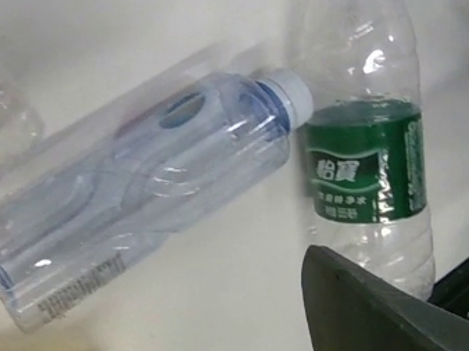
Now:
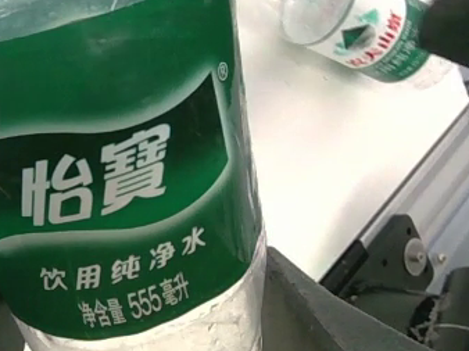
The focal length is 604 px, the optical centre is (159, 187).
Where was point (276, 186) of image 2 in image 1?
[443, 169]
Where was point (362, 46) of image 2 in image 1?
out of view
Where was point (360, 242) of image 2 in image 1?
out of view
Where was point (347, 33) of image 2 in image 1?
out of view
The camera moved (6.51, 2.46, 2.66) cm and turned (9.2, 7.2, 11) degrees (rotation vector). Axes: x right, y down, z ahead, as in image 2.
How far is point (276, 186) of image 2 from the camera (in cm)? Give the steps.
Same point in image 1: (443, 169)
Lens distortion: small
Corrected for the turn = (443, 169) rotated by (-9.2, -7.2, -11) degrees = (357, 220)
Parallax in x = 357 - 276 = 81 px
Pixels from centre = 357 - 159 = 198 px
Depth = (focal length × move right - pixels from centre × move ahead) / parallax = (604 × 6.51 - 198 × 2.66) / 81 = (3932.04 - 526.68) / 81 = 3405.36 / 81 = 42.0 cm
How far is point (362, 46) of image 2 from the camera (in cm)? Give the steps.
Same point in image 1: out of view, so can't triangulate
Depth by eye ≈ 39.5 cm
